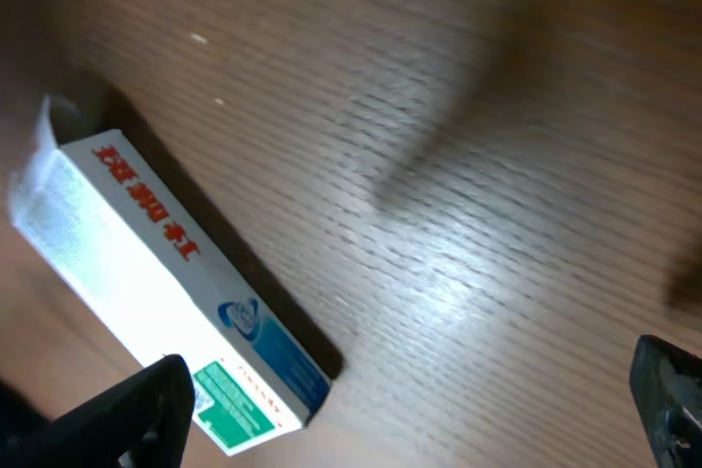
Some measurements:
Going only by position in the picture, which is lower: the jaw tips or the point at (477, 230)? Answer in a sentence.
In the picture, the jaw tips appear lower than the point at (477, 230).

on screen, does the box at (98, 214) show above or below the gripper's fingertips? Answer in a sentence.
In the frame, the box at (98, 214) is above the gripper's fingertips.

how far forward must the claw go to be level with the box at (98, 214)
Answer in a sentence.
Along the gripper's pointing direction, the box at (98, 214) lies ahead of the fingertips by 2.4 in.

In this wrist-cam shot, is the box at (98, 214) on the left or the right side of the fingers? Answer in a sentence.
The lateral correction needed for the box at (98, 214) is to the left.

